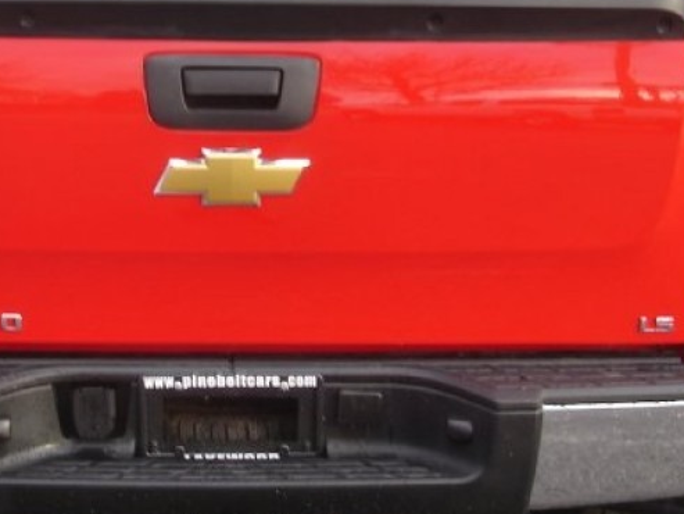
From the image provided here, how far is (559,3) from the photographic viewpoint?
9.54 ft

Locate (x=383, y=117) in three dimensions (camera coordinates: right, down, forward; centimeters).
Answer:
(8, -27, 292)

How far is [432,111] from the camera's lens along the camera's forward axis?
293 centimetres

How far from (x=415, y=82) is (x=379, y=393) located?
2.05 feet

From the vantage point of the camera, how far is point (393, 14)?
2.90 metres

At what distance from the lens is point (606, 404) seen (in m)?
3.02

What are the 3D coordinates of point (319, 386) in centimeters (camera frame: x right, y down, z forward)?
(-4, 26, 304)

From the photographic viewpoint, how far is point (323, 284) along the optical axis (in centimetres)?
303

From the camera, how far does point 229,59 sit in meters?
2.89

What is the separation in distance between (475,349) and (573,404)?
0.23 meters

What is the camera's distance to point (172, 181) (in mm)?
2903

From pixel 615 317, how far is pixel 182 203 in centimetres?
90

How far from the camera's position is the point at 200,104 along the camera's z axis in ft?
9.49

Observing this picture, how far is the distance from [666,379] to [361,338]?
617 mm

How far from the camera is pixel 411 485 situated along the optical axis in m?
3.03

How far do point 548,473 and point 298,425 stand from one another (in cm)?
50

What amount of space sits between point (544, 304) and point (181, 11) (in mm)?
926

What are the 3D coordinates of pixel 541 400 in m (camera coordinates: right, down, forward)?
(0.39, 0.28, 3.00)
